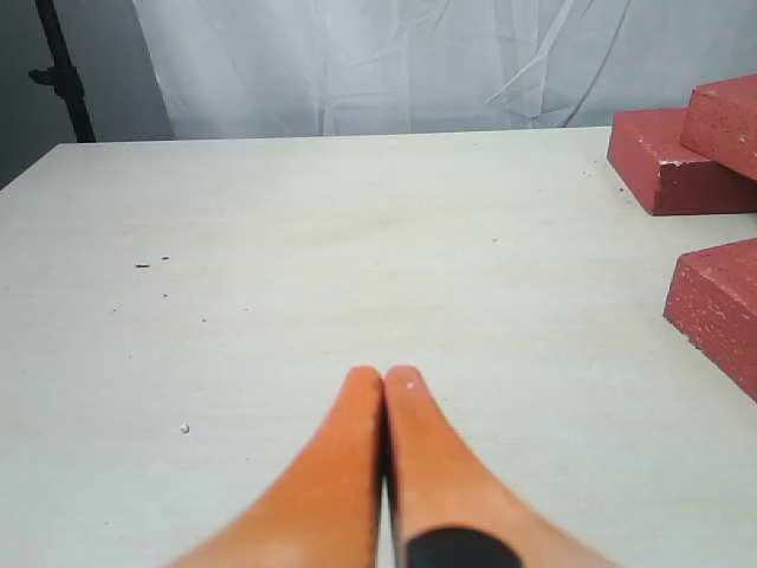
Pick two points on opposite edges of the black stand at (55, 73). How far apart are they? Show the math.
True span ~ 5.1 cm
Endpoints: (34, 81), (74, 67)
Apparent span = sqrt((74 - 34)**2 + (81 - 67)**2) = 42 px
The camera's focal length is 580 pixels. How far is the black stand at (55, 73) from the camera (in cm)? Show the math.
Distance = focal length * true span / apparent span = 580 * 5.1 / 42 = 70.4 cm
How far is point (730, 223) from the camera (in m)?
0.478
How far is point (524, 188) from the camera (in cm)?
54.6
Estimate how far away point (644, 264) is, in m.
0.436
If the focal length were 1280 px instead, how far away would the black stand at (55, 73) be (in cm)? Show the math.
Distance = focal length * true span / apparent span = 1280 * 5.1 / 42 = 155.4 cm
